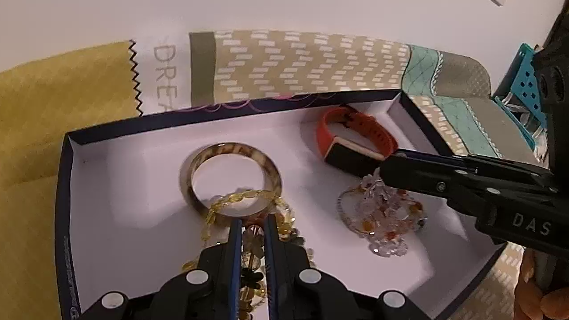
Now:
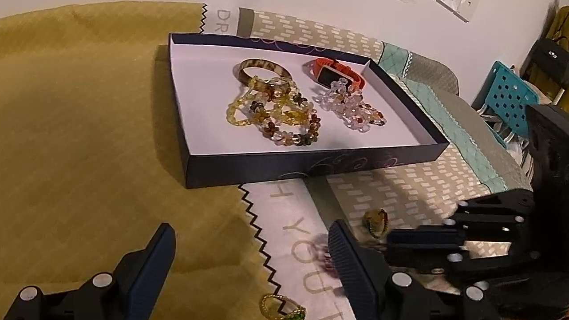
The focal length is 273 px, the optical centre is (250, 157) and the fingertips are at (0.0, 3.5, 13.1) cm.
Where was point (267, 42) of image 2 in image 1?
[236, 107]
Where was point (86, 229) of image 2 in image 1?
out of view
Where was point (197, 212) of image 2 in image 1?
out of view
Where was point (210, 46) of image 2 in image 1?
[139, 134]
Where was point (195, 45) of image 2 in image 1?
[112, 141]
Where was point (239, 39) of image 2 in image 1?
[185, 114]
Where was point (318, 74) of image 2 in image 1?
[326, 152]
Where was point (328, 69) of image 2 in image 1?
[343, 143]
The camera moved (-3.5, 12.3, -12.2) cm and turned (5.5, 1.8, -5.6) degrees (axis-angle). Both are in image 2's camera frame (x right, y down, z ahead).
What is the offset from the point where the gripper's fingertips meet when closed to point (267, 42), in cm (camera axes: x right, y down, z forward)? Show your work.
In image 1: (236, 107)
Lens distortion: too large to triangulate
Estimated depth ≈ 31.2 cm
Right of the camera ≈ 2.1 cm
Down from the camera ≈ -14.0 cm
Offset = (right, down, depth) - fingertips = (2.1, -14.0, 31.2) - (0.0, 3.5, 13.1) = (2.1, -17.5, 18.1) cm
Is that point where the fingertips would close? no
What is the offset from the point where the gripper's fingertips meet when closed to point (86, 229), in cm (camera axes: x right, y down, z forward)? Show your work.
In image 1: out of view, so can't triangulate
Estimated depth ≈ 13.6 cm
Right of the camera ≈ -9.6 cm
Down from the camera ≈ 4.2 cm
Offset = (right, down, depth) - fingertips = (-9.6, 4.2, 13.6) - (0.0, 3.5, 13.1) = (-9.6, 0.7, 0.5) cm
Is that point where the fingertips would close? no
